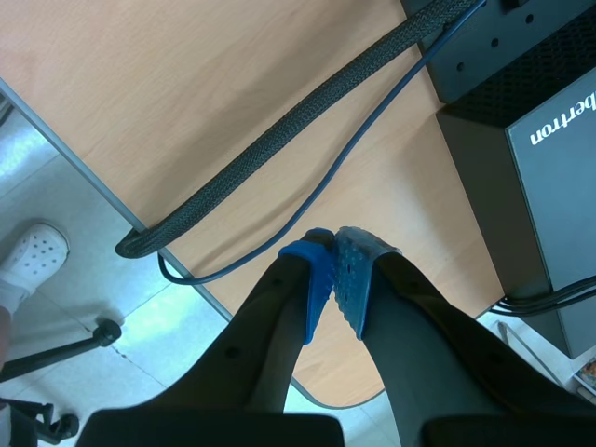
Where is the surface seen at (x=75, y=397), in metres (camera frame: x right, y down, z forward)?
(-0.690, 0.511, 1.109)

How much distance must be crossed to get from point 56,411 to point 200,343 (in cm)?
48.4

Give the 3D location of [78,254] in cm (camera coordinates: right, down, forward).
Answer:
(-57.2, 6.2, 93.3)

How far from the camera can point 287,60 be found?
0.801 ft

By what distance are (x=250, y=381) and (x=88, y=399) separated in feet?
4.408

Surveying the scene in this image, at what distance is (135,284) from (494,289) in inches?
35.84

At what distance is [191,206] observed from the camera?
0.809 ft

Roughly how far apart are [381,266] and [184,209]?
0.181 m

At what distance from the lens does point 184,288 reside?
1.043 metres

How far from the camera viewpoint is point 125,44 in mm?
218

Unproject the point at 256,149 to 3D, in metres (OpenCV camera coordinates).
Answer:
(-0.029, -0.053, 0.238)

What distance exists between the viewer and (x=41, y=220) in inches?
34.63

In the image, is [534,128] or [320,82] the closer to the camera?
[534,128]

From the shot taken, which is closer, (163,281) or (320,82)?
(320,82)

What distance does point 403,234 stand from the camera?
0.324 m

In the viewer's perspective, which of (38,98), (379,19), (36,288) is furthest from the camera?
(36,288)

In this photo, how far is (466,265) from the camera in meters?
0.356

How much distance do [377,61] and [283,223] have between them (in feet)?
0.436

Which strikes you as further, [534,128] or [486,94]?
[486,94]

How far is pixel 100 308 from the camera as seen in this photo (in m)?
1.007

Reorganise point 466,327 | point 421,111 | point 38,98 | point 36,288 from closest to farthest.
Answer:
point 466,327 → point 38,98 → point 421,111 → point 36,288

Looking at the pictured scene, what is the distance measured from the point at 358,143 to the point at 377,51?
0.068 metres

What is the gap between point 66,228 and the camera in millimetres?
901
